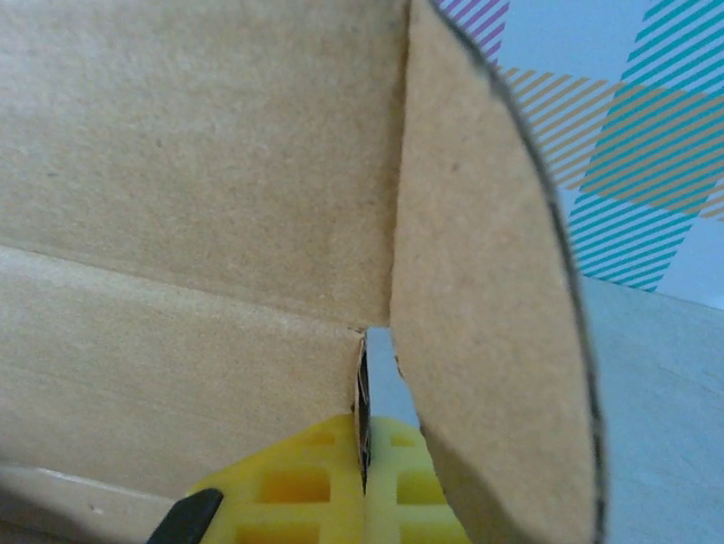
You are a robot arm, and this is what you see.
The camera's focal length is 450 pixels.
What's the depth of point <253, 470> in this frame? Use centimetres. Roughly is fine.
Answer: roughly 7 centimetres
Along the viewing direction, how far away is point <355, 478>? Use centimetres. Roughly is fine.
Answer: roughly 7 centimetres
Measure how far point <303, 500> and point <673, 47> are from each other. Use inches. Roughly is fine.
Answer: roughly 14 inches
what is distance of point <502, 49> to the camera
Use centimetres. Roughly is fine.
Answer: roughly 34 centimetres
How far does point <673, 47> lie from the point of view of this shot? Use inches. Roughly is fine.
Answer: roughly 12 inches
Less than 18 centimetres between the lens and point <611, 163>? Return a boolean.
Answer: false
